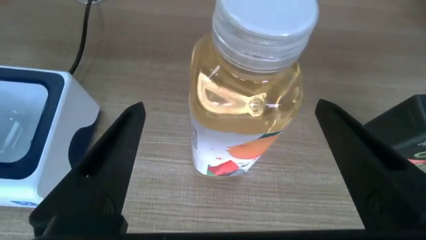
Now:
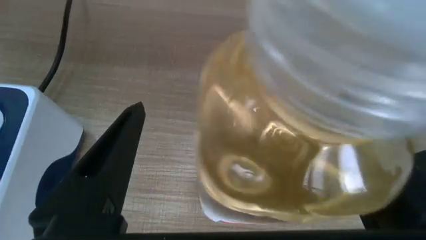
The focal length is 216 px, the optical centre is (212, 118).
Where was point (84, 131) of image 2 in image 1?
[100, 111]
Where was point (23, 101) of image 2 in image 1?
[61, 82]
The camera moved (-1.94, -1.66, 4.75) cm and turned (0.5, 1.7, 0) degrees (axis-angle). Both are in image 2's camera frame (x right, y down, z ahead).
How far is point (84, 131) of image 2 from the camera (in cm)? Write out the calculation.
Same point in image 1: (100, 111)
Lens distortion: small
Without the rotation = (100, 111) rotated by (-0.5, -1.7, 0) degrees = (92, 113)
Parallax in y = 113 - 131 = -18 px
Pixels from centre = 113 - 118 = -5 px
Depth = (focal length * move down - pixels from centre * move ahead) / parallax = (216 * (-1.66) - (-5) * 4.75) / (-18) = (-358.56 - (-23.75)) / (-18) = -334.81 / (-18) = 18.6 cm
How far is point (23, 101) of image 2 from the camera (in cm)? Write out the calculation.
Same point in image 1: (61, 82)
Lens distortion: small
Without the rotation = (61, 82) rotated by (-0.5, -1.7, 0) degrees = (51, 83)
Parallax in x = 51 - 23 = 28 px
Pixels from centre = 51 - 212 = -161 px
Depth = (focal length * move right - pixels from centre * move ahead) / parallax = (216 * (-1.94) - (-161) * 4.75) / 28 = (-419.04 - (-764.75)) / 28 = 345.71 / 28 = 12.3 cm
